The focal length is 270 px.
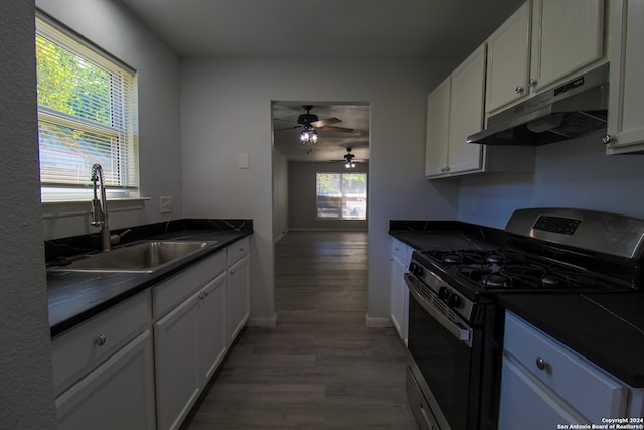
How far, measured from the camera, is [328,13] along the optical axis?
1.85 meters

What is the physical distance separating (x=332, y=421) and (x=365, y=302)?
64.9 inches

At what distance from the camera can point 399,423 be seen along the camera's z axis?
150 cm

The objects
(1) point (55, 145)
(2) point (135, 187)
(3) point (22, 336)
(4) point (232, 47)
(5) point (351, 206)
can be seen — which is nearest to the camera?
(3) point (22, 336)

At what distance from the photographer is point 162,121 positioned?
222 cm

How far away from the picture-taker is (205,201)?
101 inches

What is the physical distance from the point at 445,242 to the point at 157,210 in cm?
226

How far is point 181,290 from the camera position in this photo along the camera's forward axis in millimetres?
1342

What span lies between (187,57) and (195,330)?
2348mm

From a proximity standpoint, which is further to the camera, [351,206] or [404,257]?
[351,206]

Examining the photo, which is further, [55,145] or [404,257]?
[404,257]

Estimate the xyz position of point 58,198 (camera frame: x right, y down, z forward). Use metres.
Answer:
(-1.37, -0.08, 1.41)

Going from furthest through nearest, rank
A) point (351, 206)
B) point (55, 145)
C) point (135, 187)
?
point (351, 206) > point (135, 187) > point (55, 145)

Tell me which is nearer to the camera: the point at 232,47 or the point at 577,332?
the point at 577,332

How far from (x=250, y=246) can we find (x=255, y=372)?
1.05 m

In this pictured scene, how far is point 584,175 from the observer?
4.53 ft

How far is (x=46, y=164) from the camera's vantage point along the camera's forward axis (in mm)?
1337

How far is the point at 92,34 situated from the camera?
62.2 inches

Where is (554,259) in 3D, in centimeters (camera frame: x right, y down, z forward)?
(118, 22, 137)

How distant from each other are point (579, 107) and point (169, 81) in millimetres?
2733

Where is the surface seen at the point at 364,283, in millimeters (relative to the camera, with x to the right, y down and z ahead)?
(595, 952, 3758)

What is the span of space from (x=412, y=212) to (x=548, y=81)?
1.47 m

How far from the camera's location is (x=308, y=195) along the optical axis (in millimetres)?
9672
